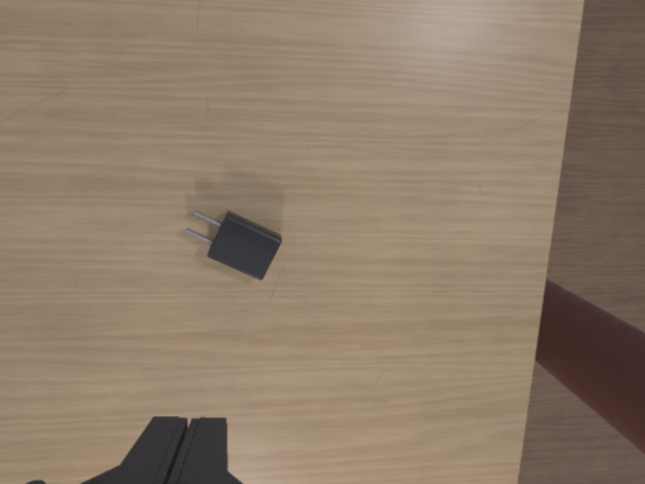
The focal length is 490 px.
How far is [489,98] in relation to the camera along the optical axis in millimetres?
324

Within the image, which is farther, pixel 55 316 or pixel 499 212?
pixel 499 212

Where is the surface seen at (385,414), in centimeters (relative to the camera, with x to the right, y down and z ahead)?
(4.7, 12.8, 37.2)

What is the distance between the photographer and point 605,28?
124.8 cm

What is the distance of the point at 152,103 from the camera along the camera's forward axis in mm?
295

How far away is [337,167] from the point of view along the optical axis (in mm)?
321

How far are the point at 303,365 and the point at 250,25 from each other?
0.229m

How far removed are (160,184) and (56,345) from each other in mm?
130

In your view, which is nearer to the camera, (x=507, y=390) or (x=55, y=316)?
(x=55, y=316)

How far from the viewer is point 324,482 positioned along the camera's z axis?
379mm

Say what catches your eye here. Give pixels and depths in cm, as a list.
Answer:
- charger [242, 244]: 30.7 cm

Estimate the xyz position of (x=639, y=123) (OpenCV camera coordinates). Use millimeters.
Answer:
(838, -315, 1324)

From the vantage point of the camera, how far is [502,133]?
331mm

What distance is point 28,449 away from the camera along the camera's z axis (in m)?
0.338

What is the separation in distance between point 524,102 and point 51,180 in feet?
1.006

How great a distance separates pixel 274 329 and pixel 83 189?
0.154m

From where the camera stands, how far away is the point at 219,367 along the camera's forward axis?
344 mm
